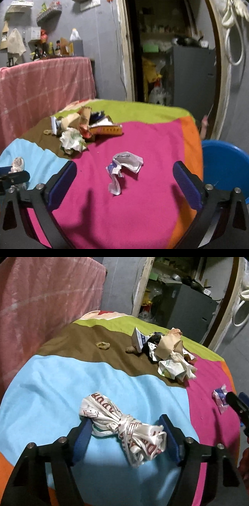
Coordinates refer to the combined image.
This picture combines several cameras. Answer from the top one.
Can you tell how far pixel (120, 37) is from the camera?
61.9 cm
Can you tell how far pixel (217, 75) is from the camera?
62.8 cm
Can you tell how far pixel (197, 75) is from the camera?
88.4 cm
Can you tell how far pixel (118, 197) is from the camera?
12.1 cm
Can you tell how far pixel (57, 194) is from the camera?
6.4 cm
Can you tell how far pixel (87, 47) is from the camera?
68.8 cm
